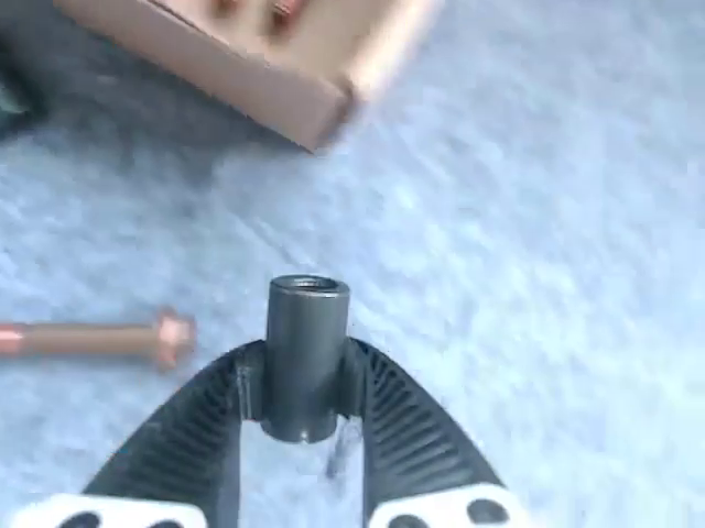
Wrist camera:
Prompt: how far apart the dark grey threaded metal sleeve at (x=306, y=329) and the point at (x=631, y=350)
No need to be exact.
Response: 14 cm

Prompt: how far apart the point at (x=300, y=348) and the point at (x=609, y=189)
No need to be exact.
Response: 14 cm

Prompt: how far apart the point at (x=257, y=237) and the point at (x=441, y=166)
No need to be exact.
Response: 7 cm

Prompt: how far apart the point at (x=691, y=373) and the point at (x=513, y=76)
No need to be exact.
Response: 14 cm

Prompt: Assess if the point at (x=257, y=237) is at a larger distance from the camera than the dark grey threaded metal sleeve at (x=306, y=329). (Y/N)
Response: Y

